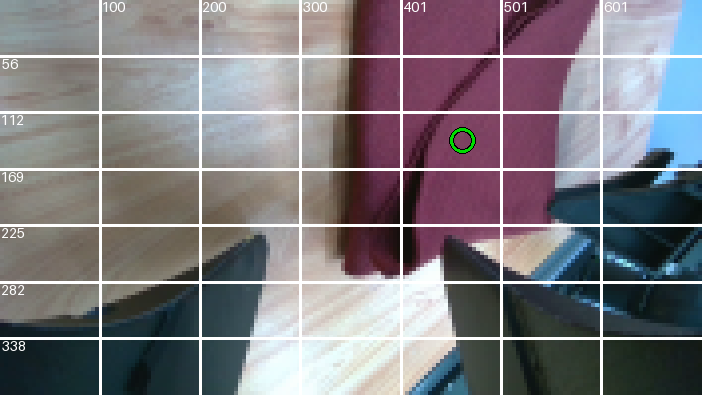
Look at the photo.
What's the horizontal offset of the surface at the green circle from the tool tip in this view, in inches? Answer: right 2.6
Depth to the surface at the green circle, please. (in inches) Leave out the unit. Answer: 8.7
